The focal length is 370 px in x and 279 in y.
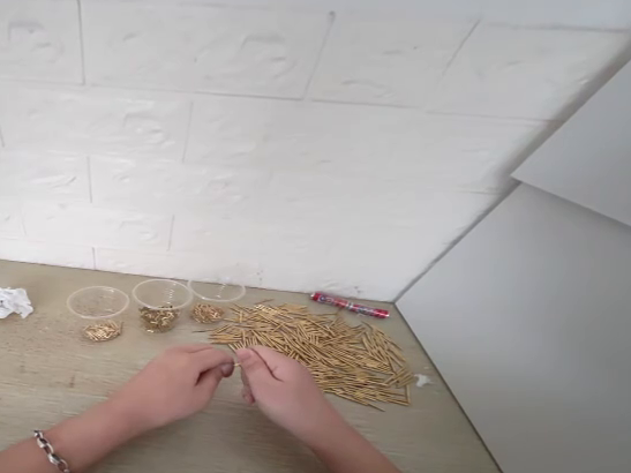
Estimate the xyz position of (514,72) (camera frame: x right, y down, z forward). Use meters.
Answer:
(0.134, -0.158, 0.430)

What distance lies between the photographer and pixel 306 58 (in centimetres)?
38.2

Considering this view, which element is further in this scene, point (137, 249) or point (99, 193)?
point (137, 249)

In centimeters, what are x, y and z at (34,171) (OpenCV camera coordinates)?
(-30.5, -11.5, 37.4)

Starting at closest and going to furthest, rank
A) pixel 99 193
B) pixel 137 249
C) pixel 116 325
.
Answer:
pixel 116 325
pixel 99 193
pixel 137 249

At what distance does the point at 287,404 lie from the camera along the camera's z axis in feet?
0.889

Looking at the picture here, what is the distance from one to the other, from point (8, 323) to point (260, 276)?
347 mm

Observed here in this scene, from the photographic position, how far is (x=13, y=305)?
0.329 m

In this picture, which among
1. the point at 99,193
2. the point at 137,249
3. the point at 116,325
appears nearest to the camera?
the point at 116,325

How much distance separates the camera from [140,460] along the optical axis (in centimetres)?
23.3

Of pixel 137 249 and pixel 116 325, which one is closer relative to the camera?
pixel 116 325

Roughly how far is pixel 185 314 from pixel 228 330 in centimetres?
5.8

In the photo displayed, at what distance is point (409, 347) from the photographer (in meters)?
0.515

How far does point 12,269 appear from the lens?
16.53 inches

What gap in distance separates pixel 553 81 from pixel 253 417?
1.436 ft

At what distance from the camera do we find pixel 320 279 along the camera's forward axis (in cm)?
56.5

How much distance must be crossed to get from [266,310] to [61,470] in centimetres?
35.4

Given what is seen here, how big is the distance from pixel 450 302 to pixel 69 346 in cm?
45.6

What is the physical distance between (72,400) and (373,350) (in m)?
0.354

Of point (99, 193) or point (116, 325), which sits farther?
point (99, 193)

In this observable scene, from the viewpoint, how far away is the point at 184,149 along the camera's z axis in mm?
401

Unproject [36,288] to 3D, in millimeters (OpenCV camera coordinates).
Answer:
(-348, 73, 394)

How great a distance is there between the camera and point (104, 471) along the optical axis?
0.213 meters
